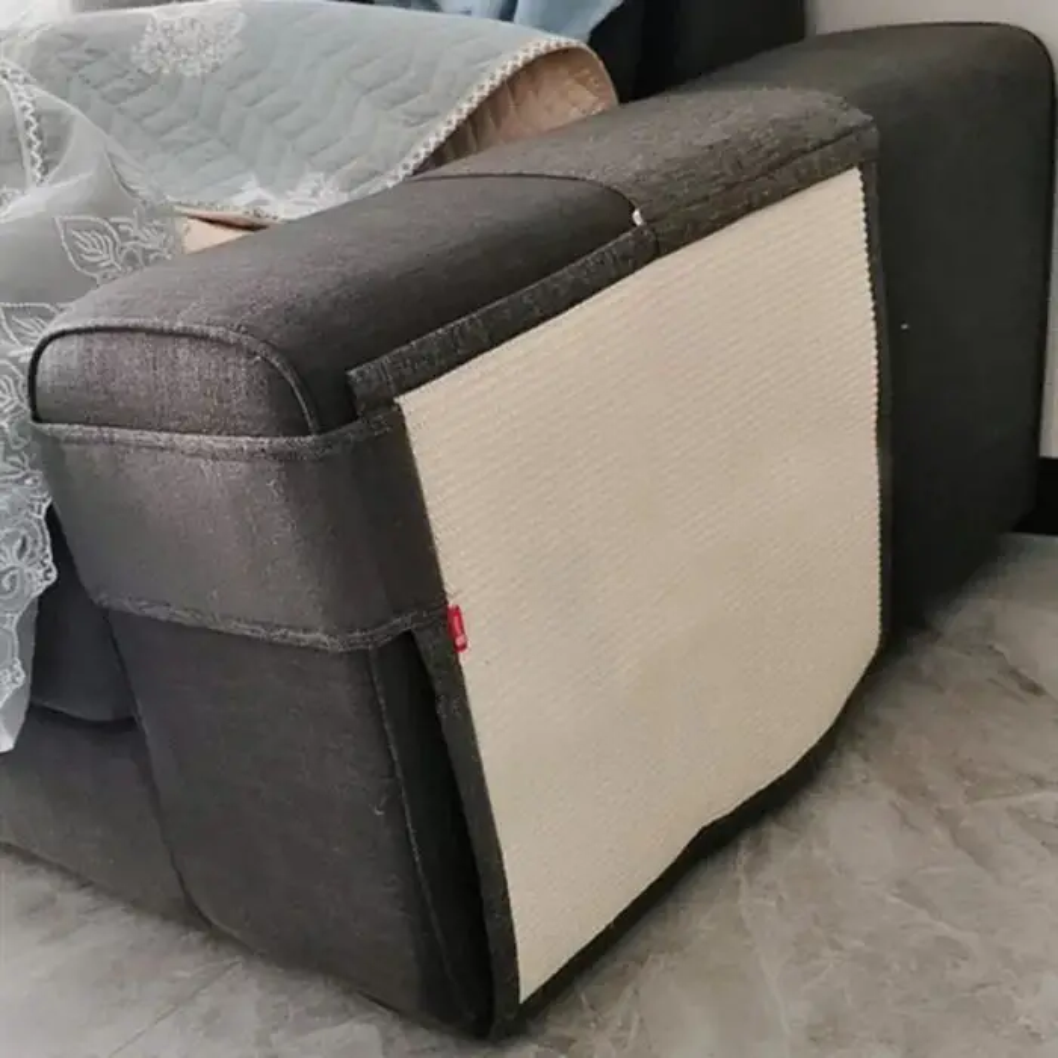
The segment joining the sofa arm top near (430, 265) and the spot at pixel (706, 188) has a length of 26 centimeters.
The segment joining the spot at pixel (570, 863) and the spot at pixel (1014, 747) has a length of 46 centimeters.
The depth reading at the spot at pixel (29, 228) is 170 centimeters.
